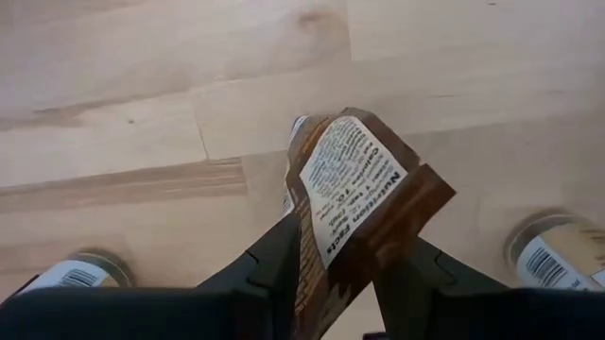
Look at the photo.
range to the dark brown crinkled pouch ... 10 cm
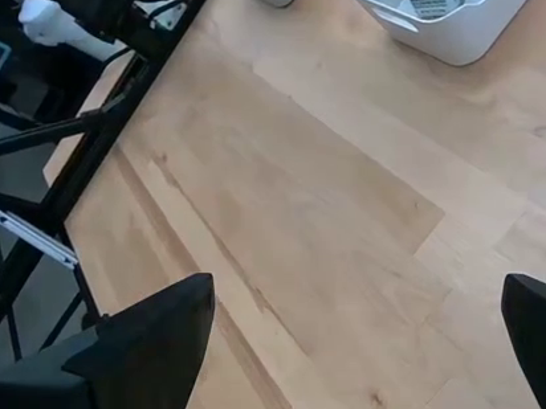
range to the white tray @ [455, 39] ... 36 cm
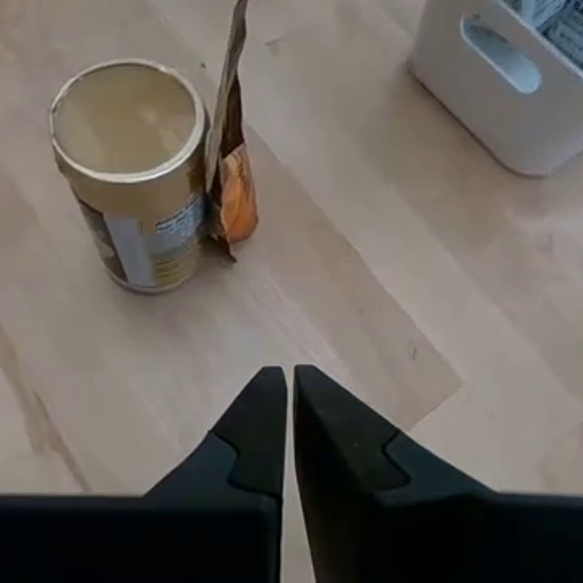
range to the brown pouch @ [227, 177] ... 22 cm
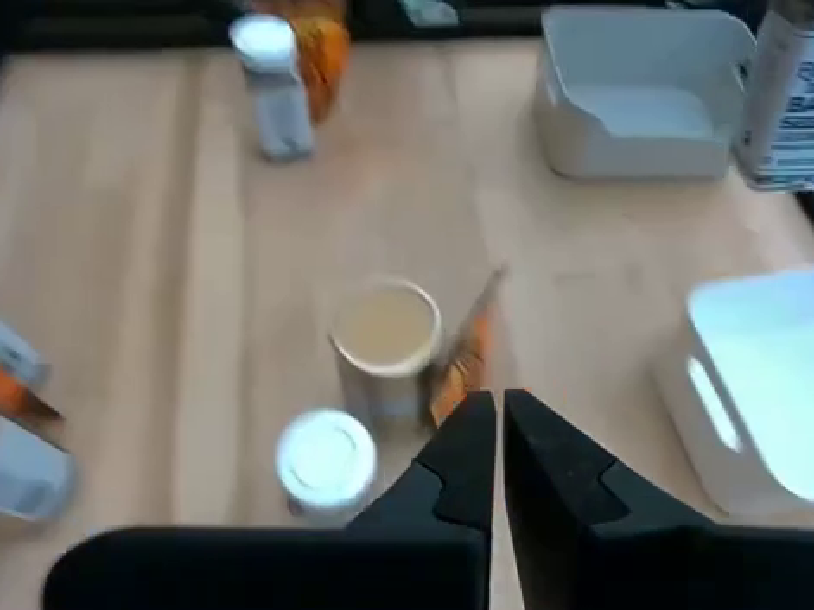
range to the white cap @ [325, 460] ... 26 cm
